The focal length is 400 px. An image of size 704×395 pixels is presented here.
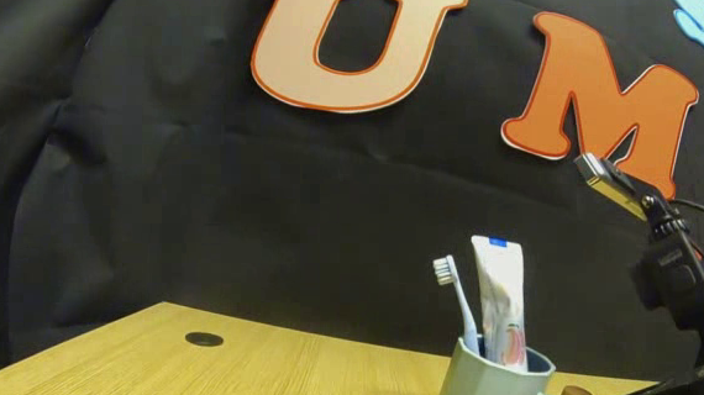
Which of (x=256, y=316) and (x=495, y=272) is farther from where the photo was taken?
(x=256, y=316)

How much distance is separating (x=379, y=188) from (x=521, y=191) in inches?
8.96

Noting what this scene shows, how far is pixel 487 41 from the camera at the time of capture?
604 millimetres

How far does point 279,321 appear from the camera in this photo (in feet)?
2.099

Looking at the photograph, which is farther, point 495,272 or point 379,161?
point 379,161

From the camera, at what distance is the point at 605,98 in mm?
585

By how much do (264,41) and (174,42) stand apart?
0.181m

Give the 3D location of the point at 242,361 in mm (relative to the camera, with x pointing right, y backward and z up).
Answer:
(-152, -467, -234)

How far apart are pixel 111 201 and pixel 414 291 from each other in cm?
58.0

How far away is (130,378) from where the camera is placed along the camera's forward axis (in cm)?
34.9

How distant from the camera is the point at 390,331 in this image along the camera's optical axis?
62.1 cm

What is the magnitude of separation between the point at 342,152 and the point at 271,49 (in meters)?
0.250

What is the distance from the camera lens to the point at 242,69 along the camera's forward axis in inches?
25.33

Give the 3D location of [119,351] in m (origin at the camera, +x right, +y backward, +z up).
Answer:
(-0.309, -0.411, -0.194)

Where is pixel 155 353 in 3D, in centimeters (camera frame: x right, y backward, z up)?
(-26.4, -43.1, -20.6)

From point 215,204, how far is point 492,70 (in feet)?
1.692

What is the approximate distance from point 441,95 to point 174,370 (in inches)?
22.92

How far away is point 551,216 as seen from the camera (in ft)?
1.956

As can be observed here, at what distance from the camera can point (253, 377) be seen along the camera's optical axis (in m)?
0.427

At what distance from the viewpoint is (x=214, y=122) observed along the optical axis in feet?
2.126
